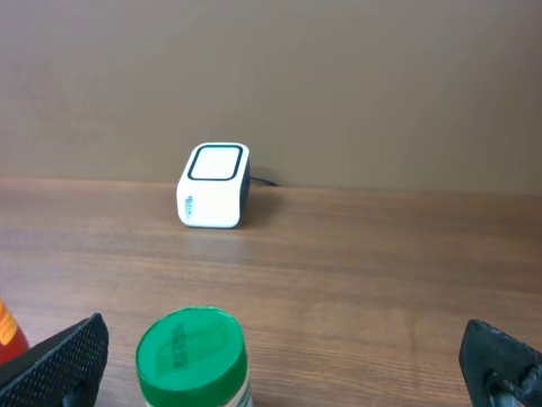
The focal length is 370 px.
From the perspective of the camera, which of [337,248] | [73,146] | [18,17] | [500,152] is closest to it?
[337,248]

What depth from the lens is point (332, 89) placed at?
21.99 inches

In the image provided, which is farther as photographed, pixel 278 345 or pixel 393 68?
pixel 393 68

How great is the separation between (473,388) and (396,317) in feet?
0.93

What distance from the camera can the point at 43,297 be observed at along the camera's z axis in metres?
0.40

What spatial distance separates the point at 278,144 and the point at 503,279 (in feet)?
1.24

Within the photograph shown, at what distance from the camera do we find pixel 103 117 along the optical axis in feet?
2.13

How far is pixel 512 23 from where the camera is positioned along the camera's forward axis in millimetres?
475

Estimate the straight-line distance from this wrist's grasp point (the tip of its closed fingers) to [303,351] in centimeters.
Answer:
24.7

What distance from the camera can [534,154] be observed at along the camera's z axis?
545 mm

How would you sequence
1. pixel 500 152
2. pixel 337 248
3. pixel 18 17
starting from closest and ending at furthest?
pixel 337 248 < pixel 500 152 < pixel 18 17

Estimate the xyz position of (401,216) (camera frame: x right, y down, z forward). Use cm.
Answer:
(19.3, 1.9, 53.2)

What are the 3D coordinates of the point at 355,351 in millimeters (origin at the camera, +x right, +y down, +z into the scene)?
(74, 129, 318)

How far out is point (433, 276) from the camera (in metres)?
0.41

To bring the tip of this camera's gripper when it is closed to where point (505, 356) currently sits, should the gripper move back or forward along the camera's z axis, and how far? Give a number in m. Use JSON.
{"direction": "back", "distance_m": 0.020}

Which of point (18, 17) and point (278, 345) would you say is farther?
point (18, 17)

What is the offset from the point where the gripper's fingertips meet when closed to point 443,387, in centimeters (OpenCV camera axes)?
(13.2, 10.9, 18.6)

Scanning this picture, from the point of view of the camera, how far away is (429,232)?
1.609 ft

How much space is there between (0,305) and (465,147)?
0.60 m

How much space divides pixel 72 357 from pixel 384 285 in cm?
36.1

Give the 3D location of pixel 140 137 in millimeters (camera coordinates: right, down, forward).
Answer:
(-230, -117, 655)

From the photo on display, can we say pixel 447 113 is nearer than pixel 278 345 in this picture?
No

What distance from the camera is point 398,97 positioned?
545 mm

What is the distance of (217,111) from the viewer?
60.7cm

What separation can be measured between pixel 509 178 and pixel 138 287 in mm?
569

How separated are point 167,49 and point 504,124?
0.53m

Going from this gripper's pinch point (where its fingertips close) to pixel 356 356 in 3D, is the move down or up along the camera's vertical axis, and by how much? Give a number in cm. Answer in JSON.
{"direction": "down", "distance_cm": 9.8}
